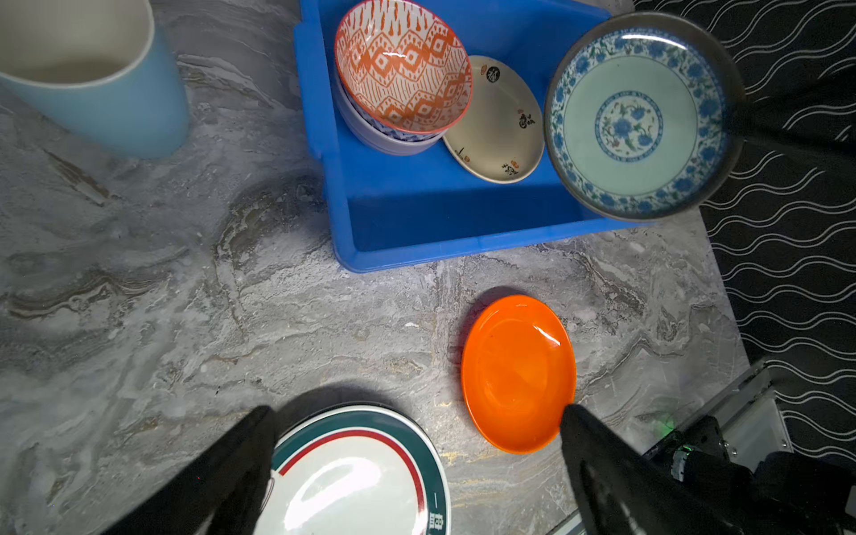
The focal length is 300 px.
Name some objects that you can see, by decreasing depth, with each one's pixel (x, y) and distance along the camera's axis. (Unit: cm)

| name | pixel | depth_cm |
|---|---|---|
| cream floral plate | [500, 139] | 37.9 |
| orange plate | [519, 372] | 33.9 |
| blue plastic bin | [385, 211] | 30.9 |
| orange patterned bowl | [399, 62] | 28.9 |
| white plate with green rim | [352, 470] | 25.3 |
| blue floral plate | [634, 111] | 24.6 |

